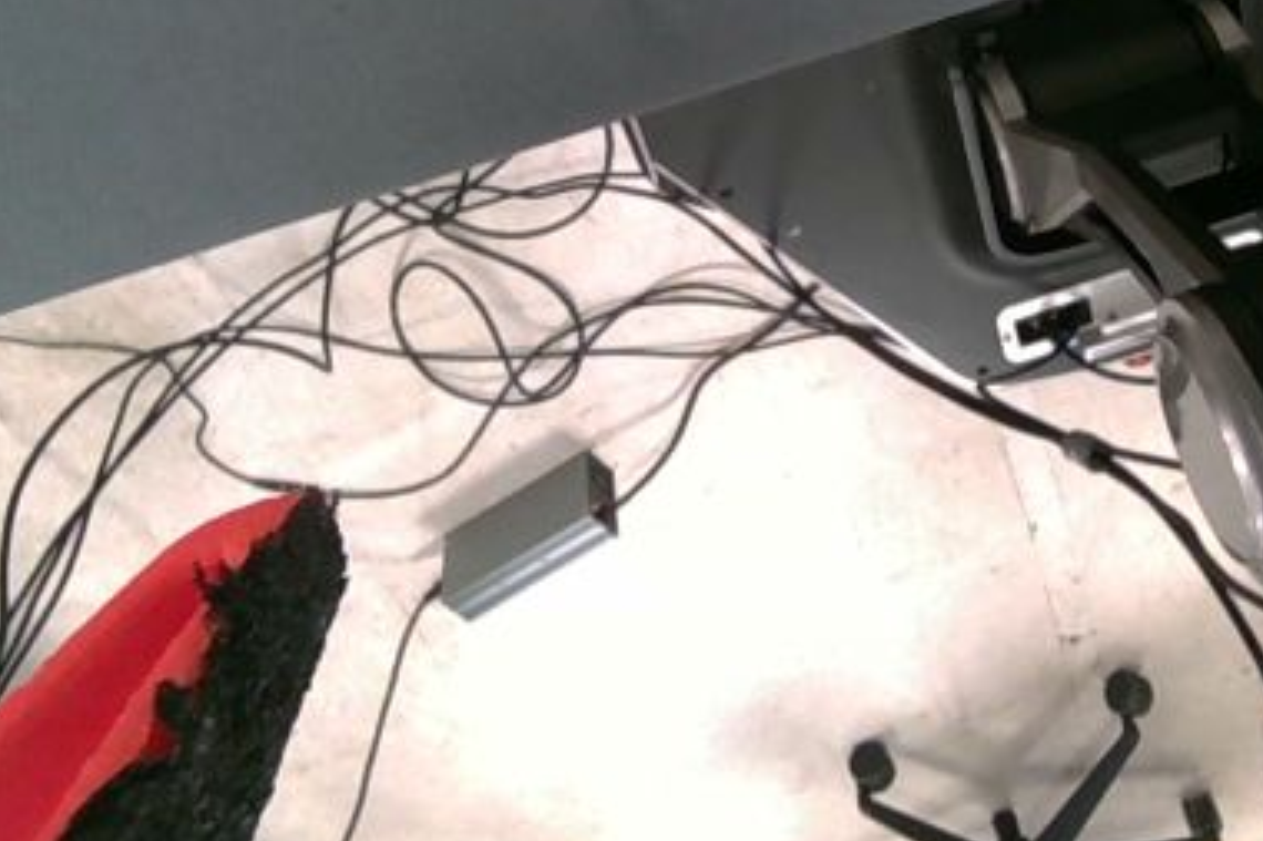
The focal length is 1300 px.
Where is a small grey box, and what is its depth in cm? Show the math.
Pixel: (546, 523)
Edges: (442, 585), (614, 484)
Apparent size = √((614 - 442)² + (585 - 484)²) = 199 px
Real size ≈ 23.2 cm
Distance = focal length · real size / apparent size = 1300 · 23.2 / 199 = 151.6 cm
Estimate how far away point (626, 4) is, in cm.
18.5
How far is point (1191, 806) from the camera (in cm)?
211.2
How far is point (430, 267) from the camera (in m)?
1.272
